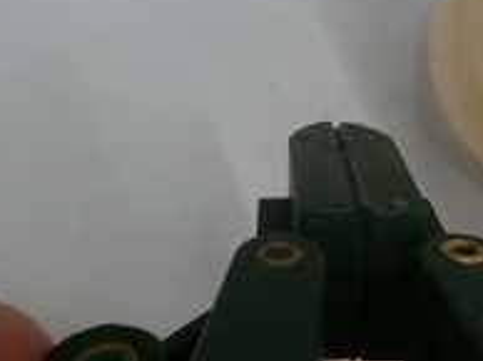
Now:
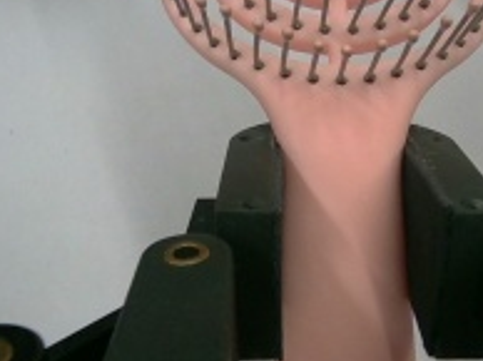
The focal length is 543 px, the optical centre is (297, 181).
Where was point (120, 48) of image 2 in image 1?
out of view
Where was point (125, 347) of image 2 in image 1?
on the gripper
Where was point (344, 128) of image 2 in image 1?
out of view
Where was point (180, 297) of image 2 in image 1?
on the gripper
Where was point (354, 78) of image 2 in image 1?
out of view
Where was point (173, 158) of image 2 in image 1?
out of view
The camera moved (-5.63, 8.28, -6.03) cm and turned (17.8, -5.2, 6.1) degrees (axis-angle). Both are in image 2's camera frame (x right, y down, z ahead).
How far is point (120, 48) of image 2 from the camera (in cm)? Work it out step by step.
In image 1: out of view, so can't triangulate
Depth by eye ≈ 24.1 cm
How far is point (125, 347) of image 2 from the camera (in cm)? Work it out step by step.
In image 1: it moves with the camera, so can't triangulate
Depth by eye ≈ 5.6 cm
